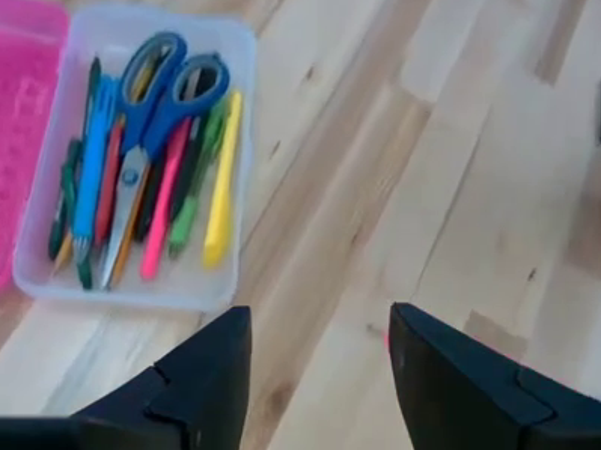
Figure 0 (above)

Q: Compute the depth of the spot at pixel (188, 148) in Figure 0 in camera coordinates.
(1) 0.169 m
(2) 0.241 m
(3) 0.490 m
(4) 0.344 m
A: 4
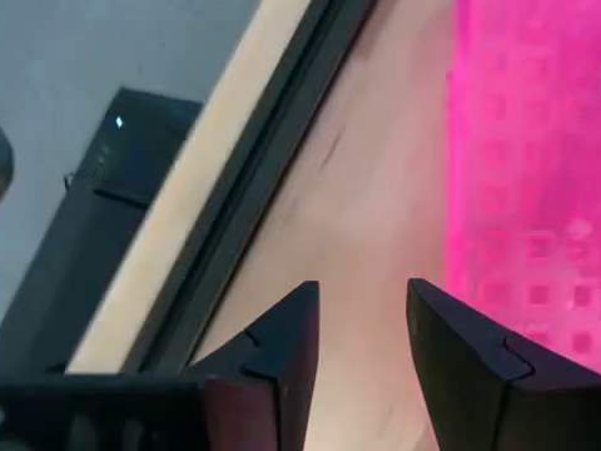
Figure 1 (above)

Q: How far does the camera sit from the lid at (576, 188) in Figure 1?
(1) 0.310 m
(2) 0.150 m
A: 2
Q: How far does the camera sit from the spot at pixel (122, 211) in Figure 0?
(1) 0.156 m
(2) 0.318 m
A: 2
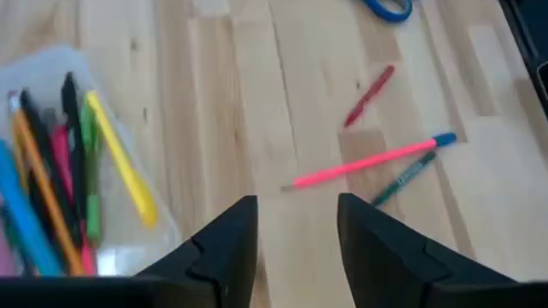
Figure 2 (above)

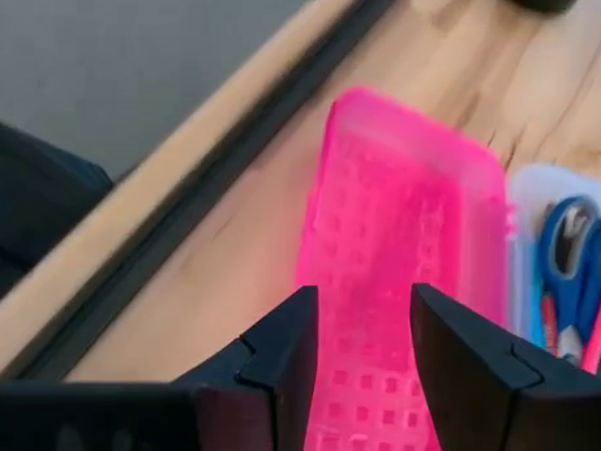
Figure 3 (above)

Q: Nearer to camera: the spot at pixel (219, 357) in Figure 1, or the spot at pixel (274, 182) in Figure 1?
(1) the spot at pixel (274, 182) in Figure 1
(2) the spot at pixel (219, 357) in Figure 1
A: 2
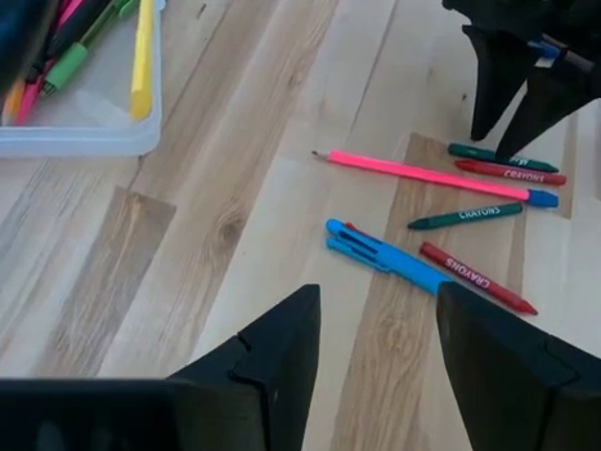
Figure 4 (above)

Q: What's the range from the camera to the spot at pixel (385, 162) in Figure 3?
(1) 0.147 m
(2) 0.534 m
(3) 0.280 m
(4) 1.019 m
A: 3
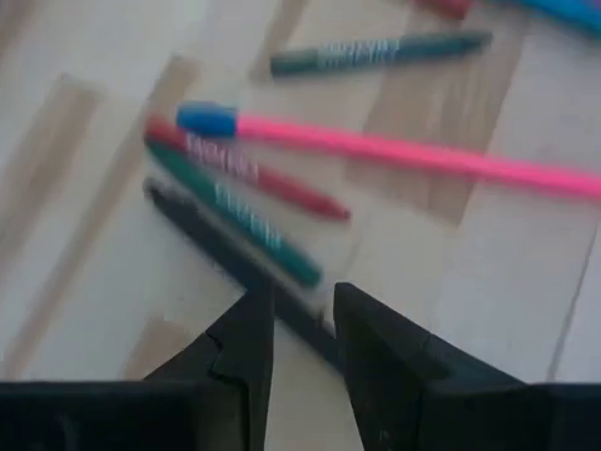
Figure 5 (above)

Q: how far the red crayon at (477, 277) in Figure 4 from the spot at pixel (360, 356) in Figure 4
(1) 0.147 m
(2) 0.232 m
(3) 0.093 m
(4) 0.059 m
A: 3
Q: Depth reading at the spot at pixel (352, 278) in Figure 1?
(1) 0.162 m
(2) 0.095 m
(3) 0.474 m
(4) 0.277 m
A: 1
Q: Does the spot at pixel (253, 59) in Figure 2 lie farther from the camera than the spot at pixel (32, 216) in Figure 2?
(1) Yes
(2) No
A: 1
